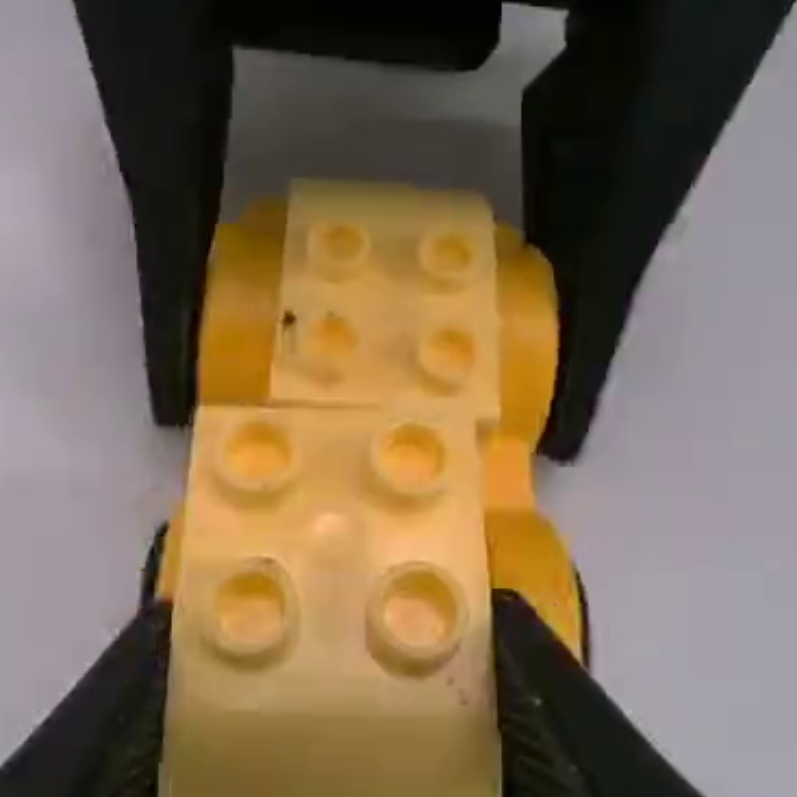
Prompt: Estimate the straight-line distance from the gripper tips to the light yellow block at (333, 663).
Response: Approx. 0.5 inches.

